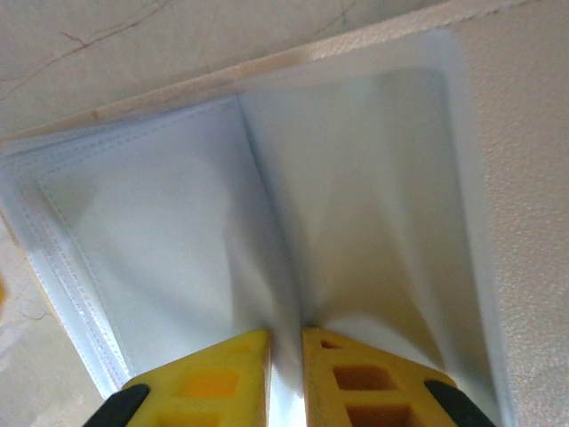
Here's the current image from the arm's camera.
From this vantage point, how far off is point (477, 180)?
6.3 centimetres
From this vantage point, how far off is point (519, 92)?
5.5 centimetres
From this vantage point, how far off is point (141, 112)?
8.5 centimetres
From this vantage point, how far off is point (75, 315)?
12.4 centimetres
